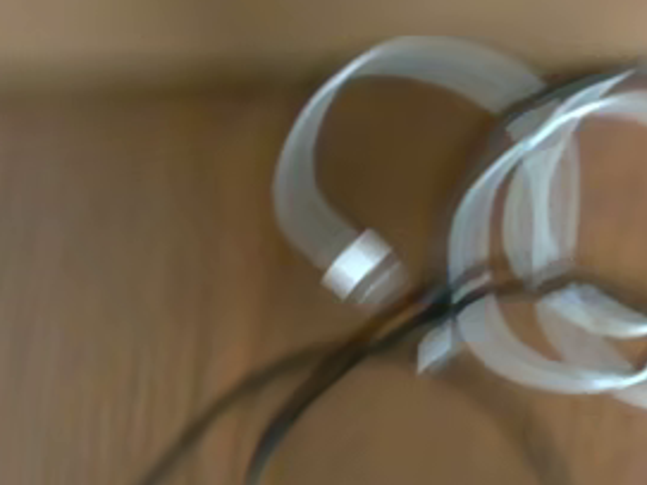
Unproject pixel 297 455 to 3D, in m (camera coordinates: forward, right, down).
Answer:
(0.339, -0.011, 0.095)

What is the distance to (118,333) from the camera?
1.301ft

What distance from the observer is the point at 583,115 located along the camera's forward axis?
0.29 metres

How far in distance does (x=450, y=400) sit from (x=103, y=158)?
222 millimetres

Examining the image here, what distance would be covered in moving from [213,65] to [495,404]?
198mm

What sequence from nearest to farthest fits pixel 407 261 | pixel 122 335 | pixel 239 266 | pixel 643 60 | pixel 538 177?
pixel 643 60 < pixel 538 177 < pixel 407 261 < pixel 239 266 < pixel 122 335

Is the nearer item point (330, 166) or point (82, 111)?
point (330, 166)

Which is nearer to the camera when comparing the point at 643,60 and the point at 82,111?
the point at 643,60

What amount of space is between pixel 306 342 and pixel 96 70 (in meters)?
0.18

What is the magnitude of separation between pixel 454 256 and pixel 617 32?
0.10 metres

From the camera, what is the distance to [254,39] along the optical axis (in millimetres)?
320

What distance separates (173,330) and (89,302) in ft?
0.19

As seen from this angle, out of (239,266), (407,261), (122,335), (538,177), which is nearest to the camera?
(538,177)

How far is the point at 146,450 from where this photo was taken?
38.1cm

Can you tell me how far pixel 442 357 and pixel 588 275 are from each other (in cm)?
6.6

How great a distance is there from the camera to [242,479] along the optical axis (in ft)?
1.15

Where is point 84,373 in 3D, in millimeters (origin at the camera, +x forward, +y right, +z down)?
(405, -124, 69)

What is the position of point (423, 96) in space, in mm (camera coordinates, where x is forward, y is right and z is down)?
(326, 42, -60)

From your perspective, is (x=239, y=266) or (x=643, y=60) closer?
(x=643, y=60)

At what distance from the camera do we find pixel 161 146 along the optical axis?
394 millimetres

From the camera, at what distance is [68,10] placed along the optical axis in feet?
1.03

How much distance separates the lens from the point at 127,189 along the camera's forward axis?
0.40 m

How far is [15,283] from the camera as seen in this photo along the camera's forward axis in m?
0.44
